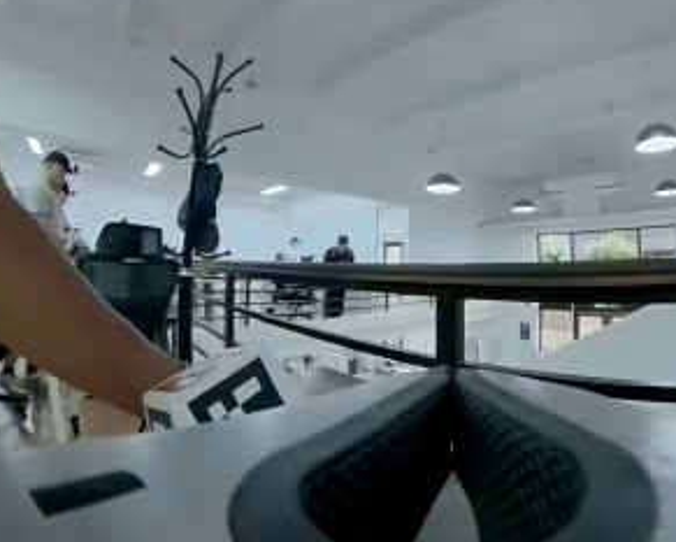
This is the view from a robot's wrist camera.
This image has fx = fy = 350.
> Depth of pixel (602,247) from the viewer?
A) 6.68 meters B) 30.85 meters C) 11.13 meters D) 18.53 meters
A
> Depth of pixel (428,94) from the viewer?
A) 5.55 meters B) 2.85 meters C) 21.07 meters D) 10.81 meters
A
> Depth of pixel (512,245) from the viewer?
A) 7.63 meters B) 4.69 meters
A
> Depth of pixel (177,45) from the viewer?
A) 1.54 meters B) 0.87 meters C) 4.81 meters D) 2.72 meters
C
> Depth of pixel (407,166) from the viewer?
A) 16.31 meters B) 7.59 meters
B
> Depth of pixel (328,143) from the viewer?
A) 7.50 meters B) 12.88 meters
A
